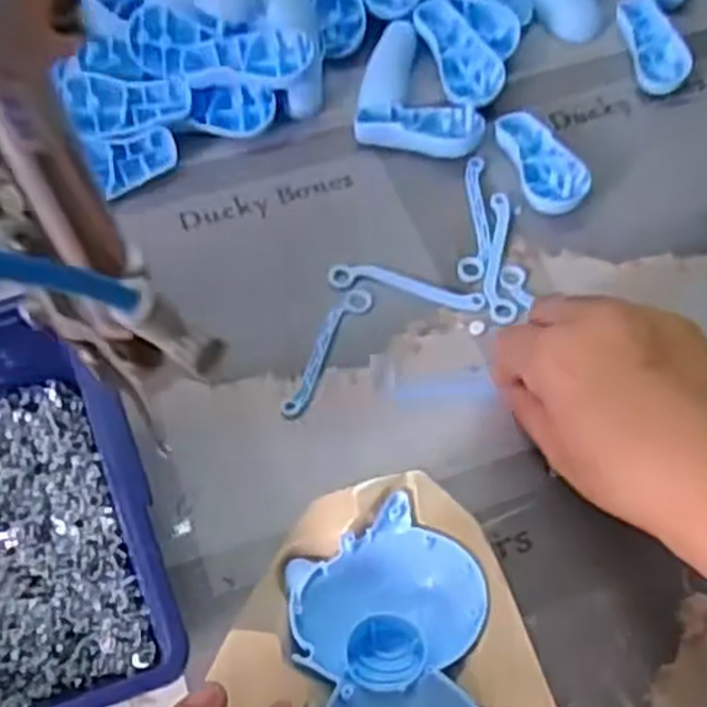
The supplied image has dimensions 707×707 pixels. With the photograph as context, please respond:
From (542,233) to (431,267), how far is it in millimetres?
62

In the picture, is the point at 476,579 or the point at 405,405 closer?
the point at 476,579

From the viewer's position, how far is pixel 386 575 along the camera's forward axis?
0.34m

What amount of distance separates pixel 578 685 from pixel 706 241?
0.803 ft

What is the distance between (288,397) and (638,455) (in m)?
0.17

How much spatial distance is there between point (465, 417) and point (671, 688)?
0.15 meters

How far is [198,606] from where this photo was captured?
0.38 meters

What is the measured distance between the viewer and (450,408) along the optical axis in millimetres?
424

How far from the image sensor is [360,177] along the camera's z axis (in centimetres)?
50.4

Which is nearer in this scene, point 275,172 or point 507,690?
point 507,690

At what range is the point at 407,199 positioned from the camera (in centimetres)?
49.4

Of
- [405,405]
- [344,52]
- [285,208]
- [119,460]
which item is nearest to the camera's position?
[119,460]

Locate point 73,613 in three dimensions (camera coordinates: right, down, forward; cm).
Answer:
(-11.4, 10.6, 35.6)

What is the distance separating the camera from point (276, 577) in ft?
1.16

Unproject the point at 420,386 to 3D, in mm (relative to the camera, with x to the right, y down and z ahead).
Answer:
(33, 18, 433)

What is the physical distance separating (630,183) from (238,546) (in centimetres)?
28.5

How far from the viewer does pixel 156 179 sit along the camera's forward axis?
50.1cm

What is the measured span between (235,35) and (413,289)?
168 mm

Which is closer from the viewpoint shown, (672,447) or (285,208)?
(672,447)

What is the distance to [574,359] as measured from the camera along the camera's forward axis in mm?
343

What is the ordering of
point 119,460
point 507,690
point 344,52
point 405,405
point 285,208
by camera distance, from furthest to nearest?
1. point 344,52
2. point 285,208
3. point 405,405
4. point 119,460
5. point 507,690

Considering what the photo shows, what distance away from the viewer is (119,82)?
1.636 feet

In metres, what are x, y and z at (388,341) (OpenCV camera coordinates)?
(0.018, -0.004, 0.447)
